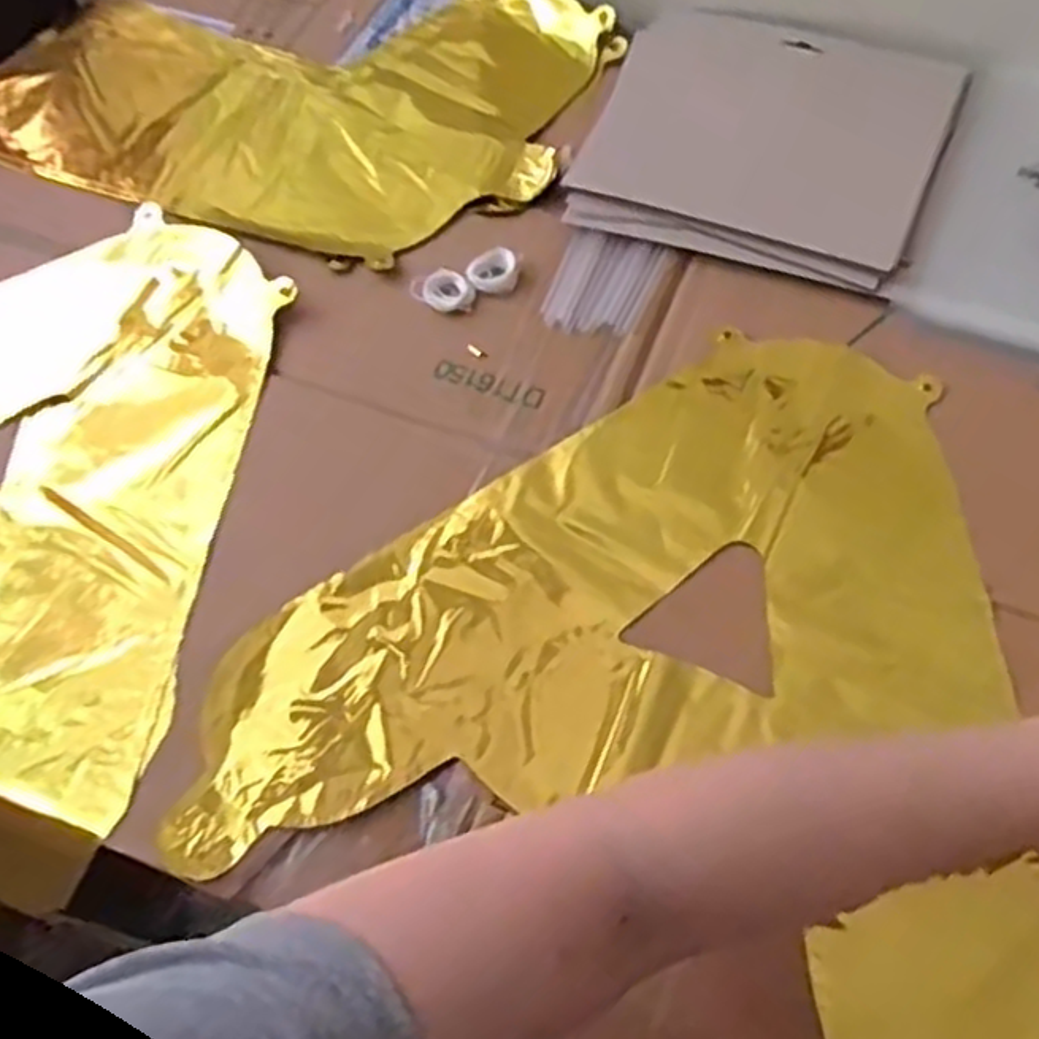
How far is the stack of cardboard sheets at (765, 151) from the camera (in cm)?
59.0
